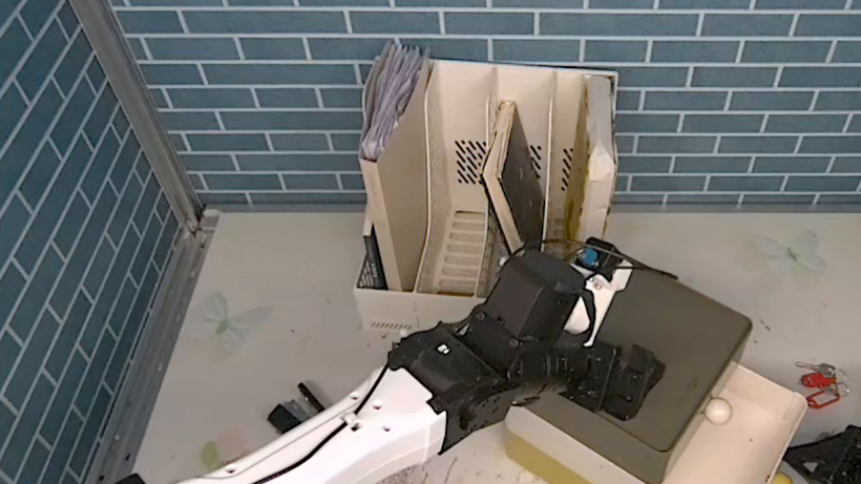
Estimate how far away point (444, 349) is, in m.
0.577
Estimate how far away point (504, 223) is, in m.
1.050
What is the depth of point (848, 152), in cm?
119.6
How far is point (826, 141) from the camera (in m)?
1.178
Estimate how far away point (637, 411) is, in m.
0.713
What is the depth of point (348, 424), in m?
0.508
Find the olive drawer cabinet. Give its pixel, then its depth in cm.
(614, 467), 79.8 cm
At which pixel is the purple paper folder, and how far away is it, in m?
(382, 113), 0.908 m
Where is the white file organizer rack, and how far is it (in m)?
(483, 167), 0.992 m
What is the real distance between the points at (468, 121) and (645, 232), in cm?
32.6
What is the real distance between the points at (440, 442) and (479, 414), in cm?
3.5
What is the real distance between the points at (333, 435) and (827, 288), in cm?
86.6
